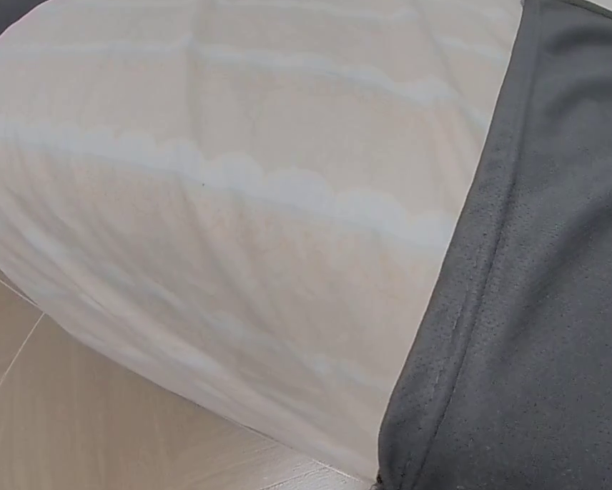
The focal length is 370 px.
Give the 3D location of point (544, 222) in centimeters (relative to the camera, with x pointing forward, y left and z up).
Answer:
(12.0, -8.5, 1.2)

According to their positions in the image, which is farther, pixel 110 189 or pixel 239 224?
pixel 110 189

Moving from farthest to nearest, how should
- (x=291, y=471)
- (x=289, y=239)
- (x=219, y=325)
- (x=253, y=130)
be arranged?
(x=291, y=471) → (x=219, y=325) → (x=253, y=130) → (x=289, y=239)

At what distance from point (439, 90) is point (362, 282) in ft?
0.341

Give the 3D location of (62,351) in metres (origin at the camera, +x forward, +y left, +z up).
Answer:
(0.593, 0.436, -0.160)

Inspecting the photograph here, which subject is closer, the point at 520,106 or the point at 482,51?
the point at 520,106

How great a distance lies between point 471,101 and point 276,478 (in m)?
0.464

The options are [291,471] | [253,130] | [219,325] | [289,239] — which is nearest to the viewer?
[289,239]

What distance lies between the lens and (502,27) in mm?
227

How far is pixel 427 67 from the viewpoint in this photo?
0.181 m

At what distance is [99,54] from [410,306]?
0.824ft

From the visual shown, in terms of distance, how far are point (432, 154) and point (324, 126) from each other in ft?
0.147

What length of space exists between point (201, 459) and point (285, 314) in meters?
0.419

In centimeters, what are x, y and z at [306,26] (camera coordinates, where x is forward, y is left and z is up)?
(21.8, 0.4, 13.1)

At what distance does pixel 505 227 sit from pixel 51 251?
0.863 feet

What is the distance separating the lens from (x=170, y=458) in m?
0.456

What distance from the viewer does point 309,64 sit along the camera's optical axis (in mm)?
187

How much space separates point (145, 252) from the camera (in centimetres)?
17.8

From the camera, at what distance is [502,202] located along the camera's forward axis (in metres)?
0.123

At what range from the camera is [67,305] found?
29.5cm

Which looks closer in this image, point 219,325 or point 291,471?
point 219,325

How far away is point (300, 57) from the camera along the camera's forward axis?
191mm

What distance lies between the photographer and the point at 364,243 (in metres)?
0.129
